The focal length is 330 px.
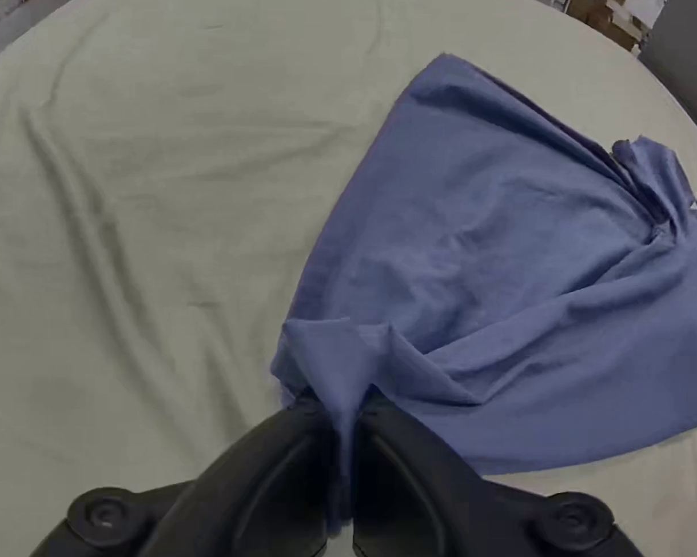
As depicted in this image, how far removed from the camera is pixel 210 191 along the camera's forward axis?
20.5 cm

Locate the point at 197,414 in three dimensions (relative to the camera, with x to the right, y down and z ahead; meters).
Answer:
(-0.078, 0.073, 0.151)

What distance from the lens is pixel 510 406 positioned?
16.7cm

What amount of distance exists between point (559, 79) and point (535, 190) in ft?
1.115

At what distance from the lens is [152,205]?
0.637 ft

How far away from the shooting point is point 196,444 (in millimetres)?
144

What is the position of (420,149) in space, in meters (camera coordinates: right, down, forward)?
(0.059, -0.103, 0.243)

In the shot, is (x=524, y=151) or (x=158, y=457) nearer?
(x=158, y=457)

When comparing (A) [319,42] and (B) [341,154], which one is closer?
(B) [341,154]

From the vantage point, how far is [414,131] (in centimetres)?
25.3

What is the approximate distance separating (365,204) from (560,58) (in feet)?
1.880

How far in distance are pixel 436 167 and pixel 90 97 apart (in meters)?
0.364

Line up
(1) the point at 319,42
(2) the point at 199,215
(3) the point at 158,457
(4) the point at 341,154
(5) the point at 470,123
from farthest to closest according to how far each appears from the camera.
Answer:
(1) the point at 319,42
(5) the point at 470,123
(4) the point at 341,154
(2) the point at 199,215
(3) the point at 158,457

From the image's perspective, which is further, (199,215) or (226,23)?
(226,23)

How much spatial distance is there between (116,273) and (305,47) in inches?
12.12

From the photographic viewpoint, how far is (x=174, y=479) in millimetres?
132

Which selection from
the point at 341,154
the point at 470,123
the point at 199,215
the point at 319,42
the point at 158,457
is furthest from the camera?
the point at 319,42

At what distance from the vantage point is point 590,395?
6.81 inches

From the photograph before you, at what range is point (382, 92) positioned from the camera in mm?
276

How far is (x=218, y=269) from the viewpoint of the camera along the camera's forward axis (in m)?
0.183

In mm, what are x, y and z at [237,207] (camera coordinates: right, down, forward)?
(-73, -46, 202)

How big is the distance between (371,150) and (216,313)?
164 millimetres

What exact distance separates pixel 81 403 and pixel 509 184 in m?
0.327
